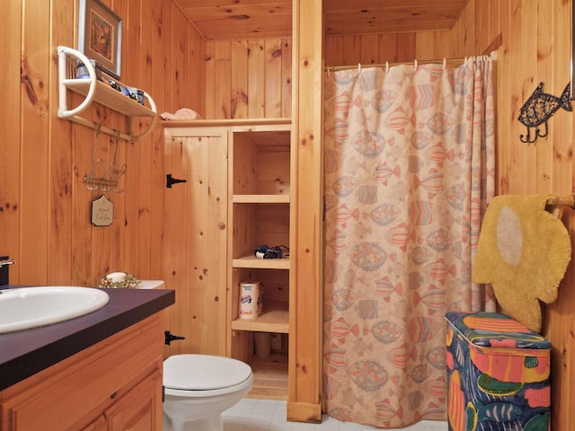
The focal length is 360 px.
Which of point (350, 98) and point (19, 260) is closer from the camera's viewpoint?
point (19, 260)

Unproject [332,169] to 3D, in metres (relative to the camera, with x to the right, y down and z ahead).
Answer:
(0.26, -0.26, 2.05)

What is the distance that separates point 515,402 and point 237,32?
8.94 feet

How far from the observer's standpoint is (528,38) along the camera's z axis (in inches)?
64.0

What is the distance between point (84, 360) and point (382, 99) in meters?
1.82

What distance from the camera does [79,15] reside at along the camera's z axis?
149 centimetres

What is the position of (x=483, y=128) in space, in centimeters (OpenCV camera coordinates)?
(104, -46, 194)

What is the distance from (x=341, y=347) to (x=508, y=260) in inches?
37.4

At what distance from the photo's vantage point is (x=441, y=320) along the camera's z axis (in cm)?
196

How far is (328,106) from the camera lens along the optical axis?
2.06 metres

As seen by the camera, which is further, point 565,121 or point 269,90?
point 269,90

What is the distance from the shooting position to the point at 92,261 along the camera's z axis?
1602 millimetres

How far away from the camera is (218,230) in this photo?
2.21 metres

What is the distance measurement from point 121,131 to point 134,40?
49 cm

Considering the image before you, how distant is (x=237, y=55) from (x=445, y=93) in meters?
1.58

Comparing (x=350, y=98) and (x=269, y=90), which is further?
(x=269, y=90)

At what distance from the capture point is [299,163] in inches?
78.9

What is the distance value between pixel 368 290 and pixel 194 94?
183cm

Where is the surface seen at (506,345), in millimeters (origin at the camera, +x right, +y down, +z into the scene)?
(821, 487, 1367)

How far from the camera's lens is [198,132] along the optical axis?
223cm

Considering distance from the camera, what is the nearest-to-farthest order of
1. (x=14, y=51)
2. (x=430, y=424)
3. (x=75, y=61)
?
(x=14, y=51)
(x=75, y=61)
(x=430, y=424)

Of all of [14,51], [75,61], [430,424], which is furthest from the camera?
[430,424]

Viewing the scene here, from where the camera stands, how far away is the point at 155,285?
1.79 meters
